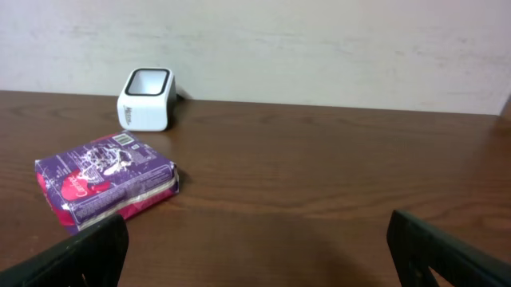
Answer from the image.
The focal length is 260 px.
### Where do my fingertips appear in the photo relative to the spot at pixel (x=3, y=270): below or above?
above

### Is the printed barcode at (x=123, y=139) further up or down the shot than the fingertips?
up

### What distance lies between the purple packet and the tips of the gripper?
242 mm

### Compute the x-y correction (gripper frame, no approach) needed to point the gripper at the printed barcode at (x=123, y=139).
179 mm left, 71 mm down

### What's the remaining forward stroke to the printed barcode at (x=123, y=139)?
249 mm

